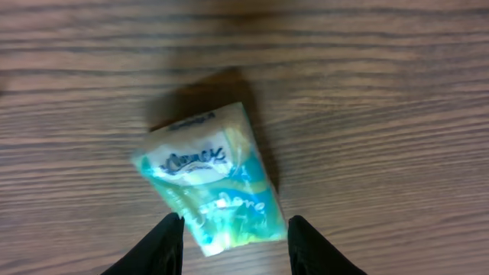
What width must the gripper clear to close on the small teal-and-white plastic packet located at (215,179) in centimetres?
roughly 4.9 centimeters
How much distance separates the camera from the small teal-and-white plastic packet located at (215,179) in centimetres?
Looks like 10.9 centimeters.
